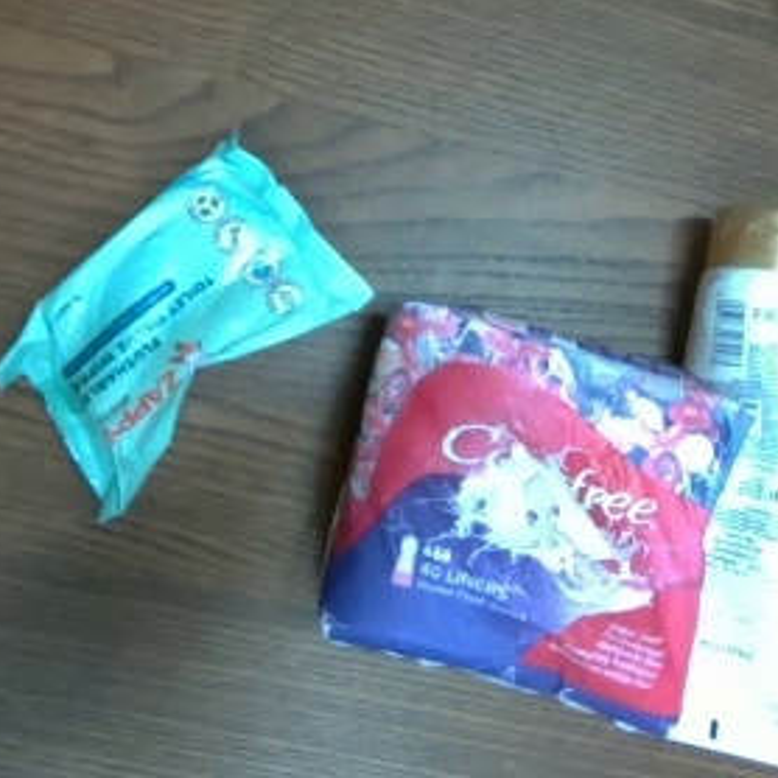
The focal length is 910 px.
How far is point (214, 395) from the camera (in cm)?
35.3
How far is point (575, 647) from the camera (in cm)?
30.1
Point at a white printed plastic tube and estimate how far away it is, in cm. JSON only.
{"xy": [765, 298], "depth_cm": 34.0}
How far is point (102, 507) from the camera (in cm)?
34.2
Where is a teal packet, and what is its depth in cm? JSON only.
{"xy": [216, 278], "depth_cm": 32.9}
